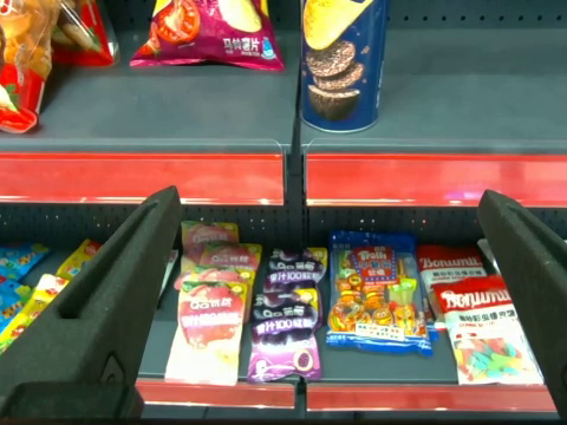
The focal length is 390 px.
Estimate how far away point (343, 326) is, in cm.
60.8
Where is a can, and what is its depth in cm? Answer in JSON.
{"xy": [344, 28], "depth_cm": 26.6}
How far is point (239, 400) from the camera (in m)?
0.596
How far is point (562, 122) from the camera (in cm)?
33.4
